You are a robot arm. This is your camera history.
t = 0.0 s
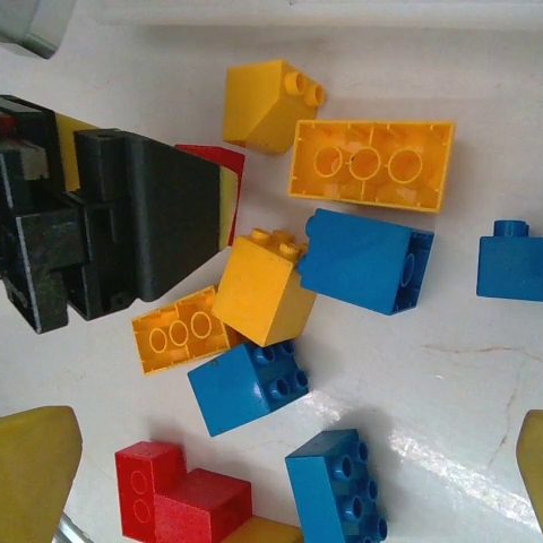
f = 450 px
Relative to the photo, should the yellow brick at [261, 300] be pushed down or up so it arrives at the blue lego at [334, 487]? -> Down
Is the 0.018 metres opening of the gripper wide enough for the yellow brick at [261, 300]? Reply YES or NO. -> NO
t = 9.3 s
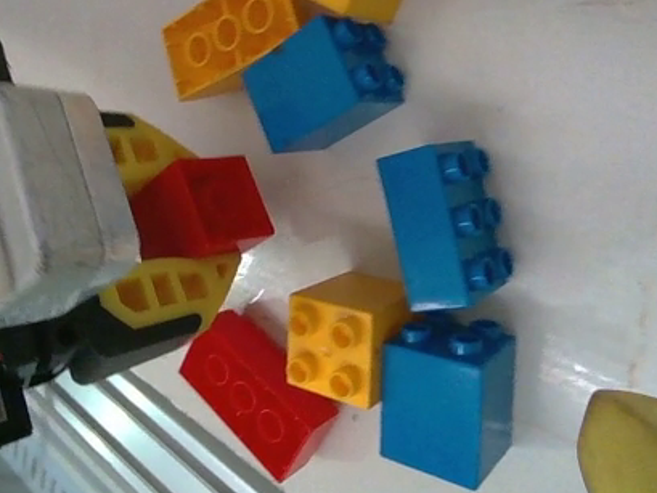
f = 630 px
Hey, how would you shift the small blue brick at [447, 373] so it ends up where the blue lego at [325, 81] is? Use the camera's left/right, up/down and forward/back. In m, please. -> 0.034 metres to the left, then 0.088 metres up, then 0.017 metres forward
